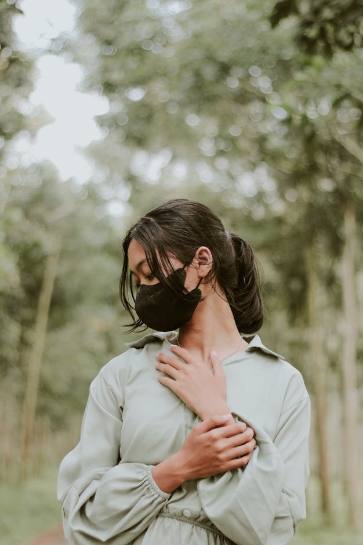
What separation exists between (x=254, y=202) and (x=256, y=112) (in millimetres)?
3137

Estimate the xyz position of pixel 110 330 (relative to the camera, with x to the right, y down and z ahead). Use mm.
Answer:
(-2367, 1934, 23281)

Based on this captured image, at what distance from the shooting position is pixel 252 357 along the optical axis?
2.05 meters

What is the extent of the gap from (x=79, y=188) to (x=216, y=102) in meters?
7.23

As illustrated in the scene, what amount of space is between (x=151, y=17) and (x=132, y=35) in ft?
1.49

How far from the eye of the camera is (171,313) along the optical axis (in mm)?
2026

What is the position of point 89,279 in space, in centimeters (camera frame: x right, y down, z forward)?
(-260, 20, 1964)

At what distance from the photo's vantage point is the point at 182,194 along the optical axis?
16.6 meters

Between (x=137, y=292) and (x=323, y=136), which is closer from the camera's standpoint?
(x=137, y=292)

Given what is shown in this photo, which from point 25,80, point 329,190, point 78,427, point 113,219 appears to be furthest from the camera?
point 78,427

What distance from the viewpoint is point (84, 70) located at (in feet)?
41.8

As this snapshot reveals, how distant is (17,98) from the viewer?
1104cm

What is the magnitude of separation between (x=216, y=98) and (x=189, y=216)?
32.7ft

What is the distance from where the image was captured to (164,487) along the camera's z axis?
5.89 ft

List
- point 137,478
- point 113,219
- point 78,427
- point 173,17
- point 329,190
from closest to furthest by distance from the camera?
point 137,478 < point 173,17 < point 329,190 < point 113,219 < point 78,427

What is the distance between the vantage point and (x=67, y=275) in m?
19.0

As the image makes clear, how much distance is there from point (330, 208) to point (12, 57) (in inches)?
283

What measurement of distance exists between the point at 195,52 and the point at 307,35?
21.8 ft

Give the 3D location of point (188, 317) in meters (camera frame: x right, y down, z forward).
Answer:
(0.02, 0.13, 2.06)

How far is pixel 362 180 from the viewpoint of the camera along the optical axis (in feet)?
41.5

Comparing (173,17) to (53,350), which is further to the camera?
(53,350)

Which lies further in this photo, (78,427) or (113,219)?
(78,427)

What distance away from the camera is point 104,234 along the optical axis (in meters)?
20.4
